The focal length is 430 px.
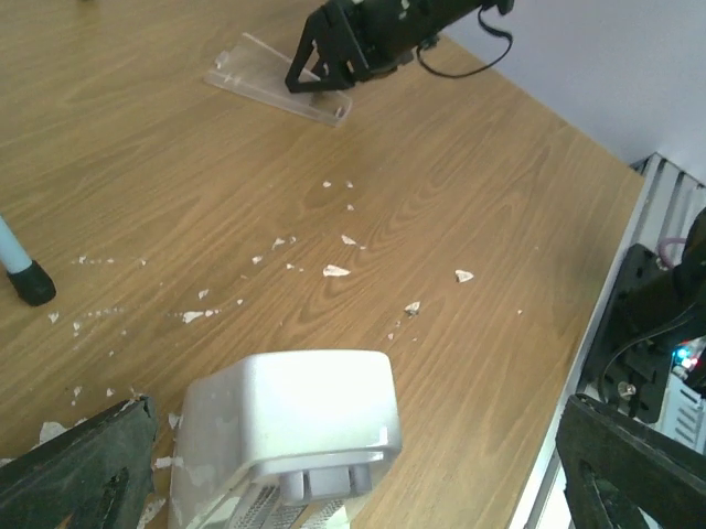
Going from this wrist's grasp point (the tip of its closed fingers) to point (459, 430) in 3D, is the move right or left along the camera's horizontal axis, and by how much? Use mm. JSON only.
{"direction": "right", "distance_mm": 79}

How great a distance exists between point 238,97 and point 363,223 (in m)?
0.178

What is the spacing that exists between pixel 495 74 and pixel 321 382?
59.9 cm

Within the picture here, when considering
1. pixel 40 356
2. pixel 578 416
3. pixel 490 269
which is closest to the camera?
pixel 578 416

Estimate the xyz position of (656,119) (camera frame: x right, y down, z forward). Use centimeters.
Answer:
(40.6, -19.9, 56.9)

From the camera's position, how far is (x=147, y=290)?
0.302m

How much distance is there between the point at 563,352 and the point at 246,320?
27.5 centimetres

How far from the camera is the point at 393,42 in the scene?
36.1cm

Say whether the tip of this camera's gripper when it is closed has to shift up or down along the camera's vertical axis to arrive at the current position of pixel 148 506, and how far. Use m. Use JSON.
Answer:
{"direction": "down", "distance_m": 0.099}

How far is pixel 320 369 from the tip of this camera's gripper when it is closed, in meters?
0.016

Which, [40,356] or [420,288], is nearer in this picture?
[40,356]

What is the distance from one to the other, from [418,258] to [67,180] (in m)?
0.288

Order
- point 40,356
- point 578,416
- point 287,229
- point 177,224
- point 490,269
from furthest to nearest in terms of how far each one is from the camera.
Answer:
1. point 490,269
2. point 287,229
3. point 177,224
4. point 40,356
5. point 578,416

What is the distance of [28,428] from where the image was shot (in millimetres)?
243

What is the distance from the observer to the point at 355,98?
0.472m

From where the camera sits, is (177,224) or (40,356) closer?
(40,356)

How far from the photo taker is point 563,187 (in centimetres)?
50.1

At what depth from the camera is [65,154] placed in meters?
0.336

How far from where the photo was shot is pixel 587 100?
599mm

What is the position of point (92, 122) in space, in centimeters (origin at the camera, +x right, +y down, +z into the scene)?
(-21.6, -12.2, 35.7)

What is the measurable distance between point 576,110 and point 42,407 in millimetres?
693

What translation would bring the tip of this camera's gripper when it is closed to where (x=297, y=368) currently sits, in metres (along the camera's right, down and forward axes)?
(-0.014, -0.010, 0.008)

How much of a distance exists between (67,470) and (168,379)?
225mm

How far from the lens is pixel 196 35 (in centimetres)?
44.9

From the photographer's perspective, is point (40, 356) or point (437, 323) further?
point (437, 323)

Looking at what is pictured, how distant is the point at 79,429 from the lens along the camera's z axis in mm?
77

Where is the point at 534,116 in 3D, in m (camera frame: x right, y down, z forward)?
(0.239, -0.200, 0.561)
